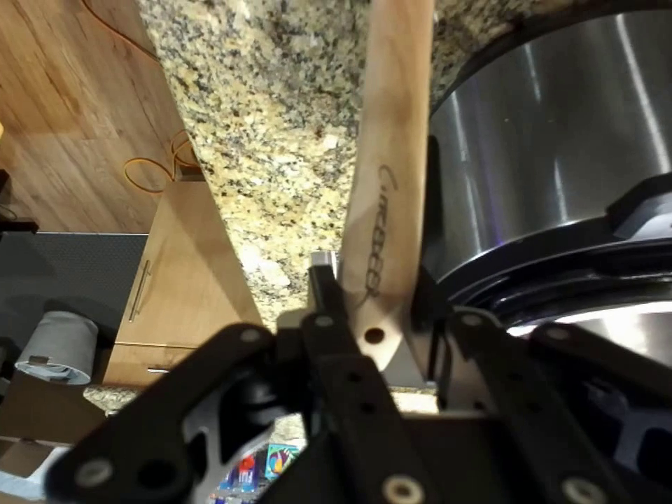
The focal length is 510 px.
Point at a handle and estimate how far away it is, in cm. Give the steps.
Pixel: (383, 221)
Edge pixels: (353, 178), (424, 186)
Apparent size = √((424 - 353)² + (186 - 178)²) = 71 px
True size ≈ 2.0 cm
Distance = focal length × true size / apparent size = 510 × 2.0 / 71 = 14.4 cm
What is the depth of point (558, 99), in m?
0.28
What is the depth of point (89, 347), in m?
3.23
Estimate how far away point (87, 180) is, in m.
2.03
